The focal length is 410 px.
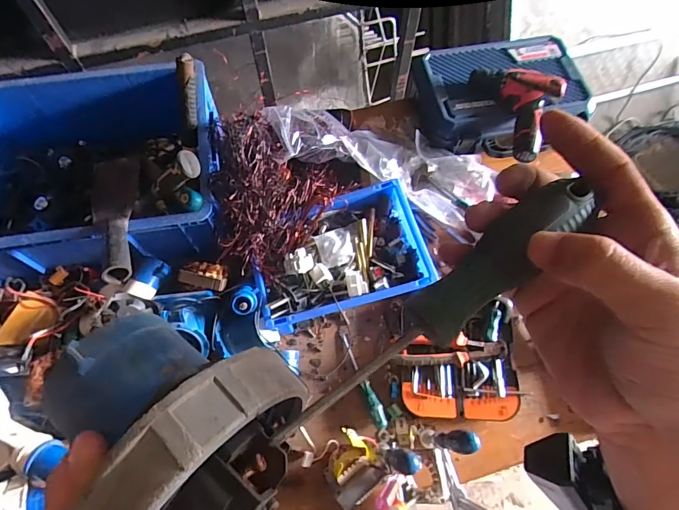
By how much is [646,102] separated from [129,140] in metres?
2.063

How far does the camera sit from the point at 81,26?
2.621 feet

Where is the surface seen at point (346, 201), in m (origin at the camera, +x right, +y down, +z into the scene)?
(0.014, -0.099, 0.770)

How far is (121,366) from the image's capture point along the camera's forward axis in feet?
0.608

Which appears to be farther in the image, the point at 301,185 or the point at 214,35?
the point at 214,35

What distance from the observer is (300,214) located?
2.463 feet

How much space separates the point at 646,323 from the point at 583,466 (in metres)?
0.140

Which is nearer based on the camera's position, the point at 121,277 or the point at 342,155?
the point at 121,277

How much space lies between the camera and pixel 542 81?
840mm

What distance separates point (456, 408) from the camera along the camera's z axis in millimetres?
717

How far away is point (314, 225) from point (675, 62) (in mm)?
1936

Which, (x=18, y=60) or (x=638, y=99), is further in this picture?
(x=638, y=99)

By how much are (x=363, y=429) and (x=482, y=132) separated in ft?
2.082

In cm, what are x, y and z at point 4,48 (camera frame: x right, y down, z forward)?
(-63.3, -39.0, 78.2)

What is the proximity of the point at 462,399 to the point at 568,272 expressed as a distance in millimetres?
614

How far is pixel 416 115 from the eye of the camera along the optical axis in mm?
968

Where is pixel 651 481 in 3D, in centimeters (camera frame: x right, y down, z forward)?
(14.4, 10.5, 19.2)

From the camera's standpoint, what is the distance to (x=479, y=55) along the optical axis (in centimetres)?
92.4

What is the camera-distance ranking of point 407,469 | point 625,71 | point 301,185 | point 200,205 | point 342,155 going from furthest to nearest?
point 625,71 > point 342,155 > point 301,185 > point 200,205 > point 407,469

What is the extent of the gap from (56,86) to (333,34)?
0.771m

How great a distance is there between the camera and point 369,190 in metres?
0.794

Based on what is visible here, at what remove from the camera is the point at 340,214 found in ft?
2.593

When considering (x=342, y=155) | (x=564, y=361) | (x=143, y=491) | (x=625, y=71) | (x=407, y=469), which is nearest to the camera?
(x=143, y=491)
